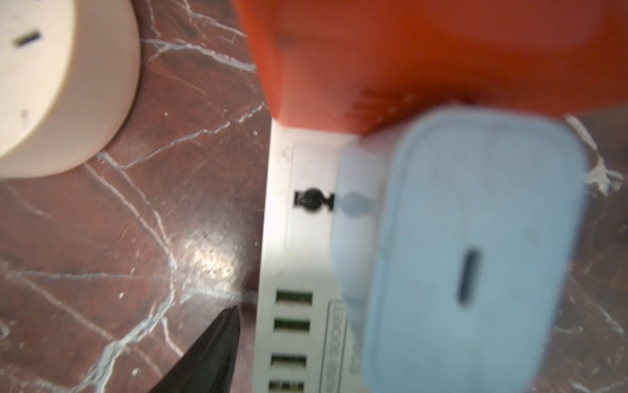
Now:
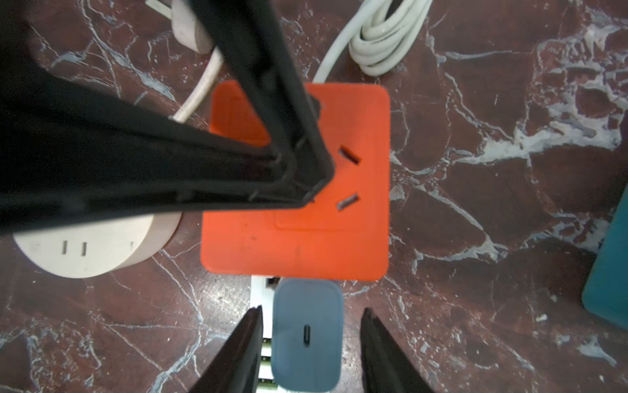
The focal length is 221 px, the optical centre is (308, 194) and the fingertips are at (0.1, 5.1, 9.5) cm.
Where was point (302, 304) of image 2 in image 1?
[472, 192]
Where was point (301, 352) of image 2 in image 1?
[447, 318]
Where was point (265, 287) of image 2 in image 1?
[292, 206]
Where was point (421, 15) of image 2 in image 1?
out of view
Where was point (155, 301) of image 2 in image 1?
[96, 236]
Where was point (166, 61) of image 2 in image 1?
out of view
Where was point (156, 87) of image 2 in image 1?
out of view
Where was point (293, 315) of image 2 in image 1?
[437, 224]
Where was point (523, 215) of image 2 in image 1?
out of view
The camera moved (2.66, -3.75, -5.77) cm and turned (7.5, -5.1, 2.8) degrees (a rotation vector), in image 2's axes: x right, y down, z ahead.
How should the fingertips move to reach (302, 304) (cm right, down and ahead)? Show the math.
Same point in image 1: (472, 192)
Lens distortion: small
With the camera's turn undone = (472, 192) rotated by (-7.5, 5.1, -2.8) degrees = (506, 213)
Shift in x = 506 - 302 = 204 px
Pixels from centre = 506 - 308 = 198 px
Depth = (focal length · move right - pixels from centre · move ahead) / shift = (221 · 2.66 - 198 · (-5.77)) / 204 = (587.86 - (-1142.46)) / 204 = 1730.32 / 204 = 8.5 cm
Right of the camera ≈ -0.2 cm
Down from the camera ≈ 4.0 cm
Offset = (right, down, depth) - fingertips = (-0.2, 4.0, 8.5) - (0.1, 5.1, 9.5) = (-0.3, -1.1, -1.0) cm
Would closing now pinch that exact spot? maybe
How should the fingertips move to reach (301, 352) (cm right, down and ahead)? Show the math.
Same point in image 1: (447, 318)
Lens distortion: small
With the camera's turn undone = (447, 318) rotated by (-7.5, 5.1, -2.8) degrees = (499, 361)
Shift in x = 499 - 301 = 198 px
Pixels from centre = 499 - 308 = 191 px
Depth = (focal length · move right - pixels from centre · move ahead) / shift = (221 · 2.66 - 191 · (-5.77)) / 198 = (587.86 - (-1102.07)) / 198 = 1689.93 / 198 = 8.5 cm
Right of the camera ≈ -0.3 cm
Down from the camera ≈ 5.7 cm
Offset = (right, down, depth) - fingertips = (-0.3, 5.7, 8.5) - (0.1, 5.1, 9.5) = (-0.4, 0.6, -1.0) cm
Would closing now pinch that exact spot? yes
